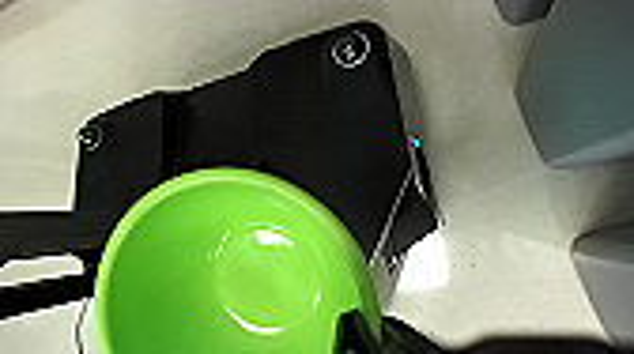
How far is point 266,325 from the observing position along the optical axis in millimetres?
171

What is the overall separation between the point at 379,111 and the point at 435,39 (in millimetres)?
383

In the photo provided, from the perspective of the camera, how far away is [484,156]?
67.9cm

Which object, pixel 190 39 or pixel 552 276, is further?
pixel 190 39

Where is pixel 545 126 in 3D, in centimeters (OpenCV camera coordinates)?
(39.8, -8.9, 59.3)

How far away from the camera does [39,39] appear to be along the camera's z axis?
1.229 meters

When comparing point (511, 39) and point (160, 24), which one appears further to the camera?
point (160, 24)

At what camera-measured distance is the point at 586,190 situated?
0.620m

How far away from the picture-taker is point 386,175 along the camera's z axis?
0.438m

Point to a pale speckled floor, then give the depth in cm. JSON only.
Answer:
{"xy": [492, 216], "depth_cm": 66.6}

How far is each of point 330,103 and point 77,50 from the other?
1111mm

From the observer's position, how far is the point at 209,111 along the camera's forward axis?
637mm

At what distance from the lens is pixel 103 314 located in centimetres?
14.8

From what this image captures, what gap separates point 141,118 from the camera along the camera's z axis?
642mm

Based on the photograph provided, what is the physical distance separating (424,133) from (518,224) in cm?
25.1

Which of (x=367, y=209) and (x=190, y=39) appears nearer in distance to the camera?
(x=367, y=209)

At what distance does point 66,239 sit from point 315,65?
0.381m

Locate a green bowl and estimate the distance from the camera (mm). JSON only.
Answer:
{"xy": [235, 265], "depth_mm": 178}

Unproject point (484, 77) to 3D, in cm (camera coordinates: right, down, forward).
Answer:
(34.2, -20.3, 69.2)
